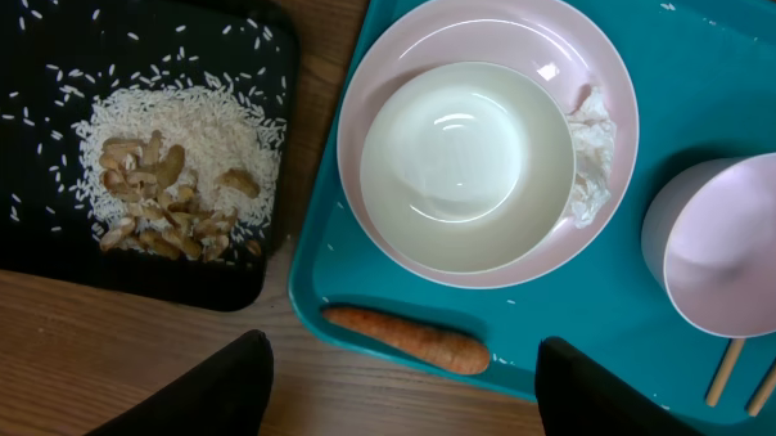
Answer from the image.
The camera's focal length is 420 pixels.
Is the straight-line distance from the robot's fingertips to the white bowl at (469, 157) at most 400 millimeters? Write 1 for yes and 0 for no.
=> 1
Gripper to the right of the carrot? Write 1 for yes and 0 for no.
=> 0
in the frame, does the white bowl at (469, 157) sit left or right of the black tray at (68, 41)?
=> right
